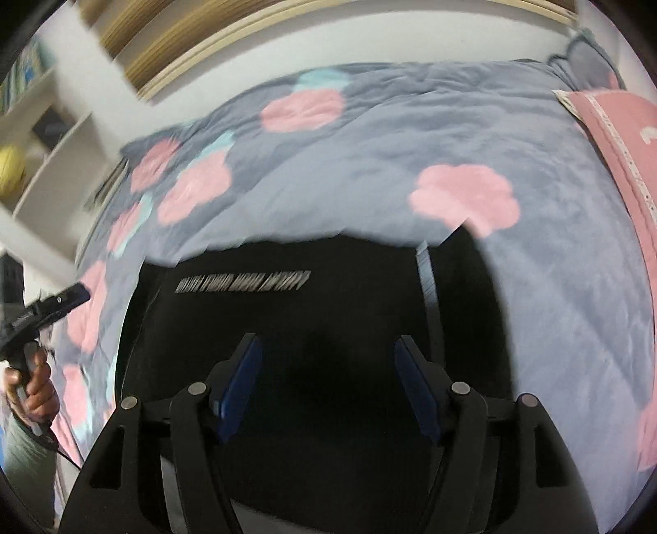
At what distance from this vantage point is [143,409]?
0.201 feet

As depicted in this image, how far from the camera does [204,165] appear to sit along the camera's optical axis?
53.1 centimetres

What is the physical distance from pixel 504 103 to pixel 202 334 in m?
0.651

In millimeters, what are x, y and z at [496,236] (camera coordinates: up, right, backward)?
(47, 210, -266)

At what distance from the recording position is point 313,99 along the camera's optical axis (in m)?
0.506

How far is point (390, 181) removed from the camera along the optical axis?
35.2cm

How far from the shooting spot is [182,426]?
0.179 ft

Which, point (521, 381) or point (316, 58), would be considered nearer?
point (521, 381)

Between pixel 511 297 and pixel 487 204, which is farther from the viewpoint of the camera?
pixel 487 204

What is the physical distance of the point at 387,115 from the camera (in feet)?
1.373

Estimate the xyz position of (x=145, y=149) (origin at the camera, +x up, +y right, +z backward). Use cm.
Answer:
(50.2, -74.4, -73.4)

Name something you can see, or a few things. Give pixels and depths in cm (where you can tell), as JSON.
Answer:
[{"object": "pink pillow", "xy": [616, 136]}, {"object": "shelf", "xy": [65, 164]}, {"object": "yellow ball", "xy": [10, 171]}, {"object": "black garment", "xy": [329, 296], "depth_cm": 24.1}]

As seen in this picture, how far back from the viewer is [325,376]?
200 mm

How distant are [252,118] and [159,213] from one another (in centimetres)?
33.9

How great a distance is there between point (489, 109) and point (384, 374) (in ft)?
1.674

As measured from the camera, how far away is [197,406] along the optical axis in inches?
2.54

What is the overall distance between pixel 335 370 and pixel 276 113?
23.45 inches

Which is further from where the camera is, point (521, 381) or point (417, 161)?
point (417, 161)
